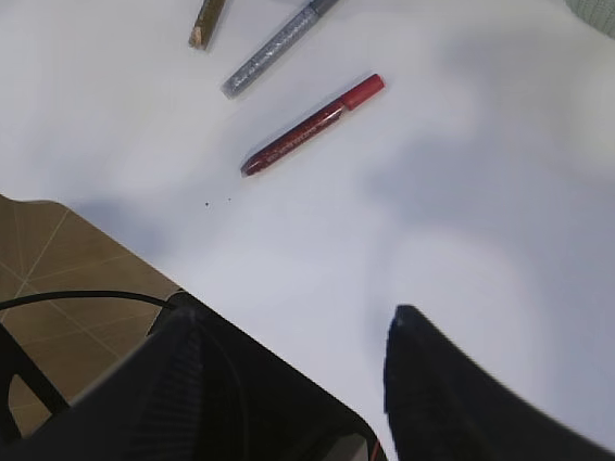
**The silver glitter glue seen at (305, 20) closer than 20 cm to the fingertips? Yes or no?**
No

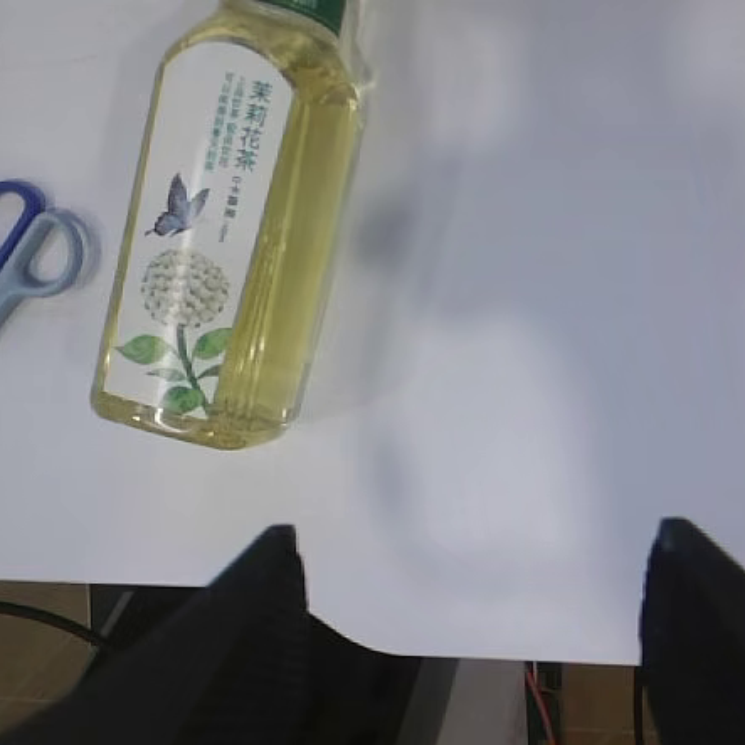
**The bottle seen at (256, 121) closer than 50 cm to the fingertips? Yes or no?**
Yes

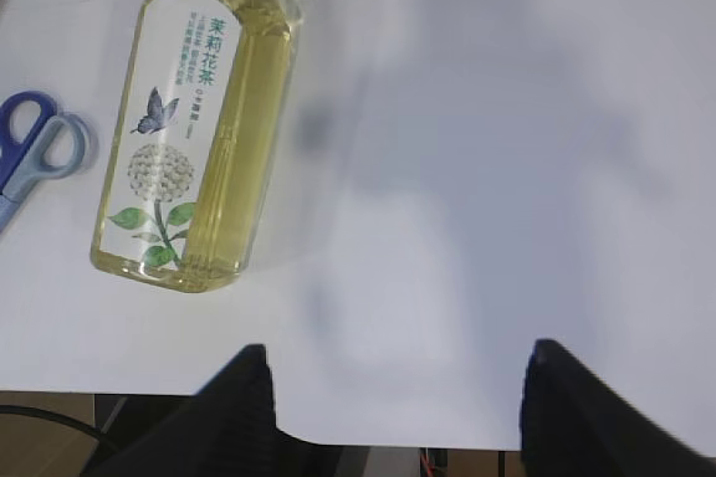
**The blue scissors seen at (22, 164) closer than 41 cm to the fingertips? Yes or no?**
Yes

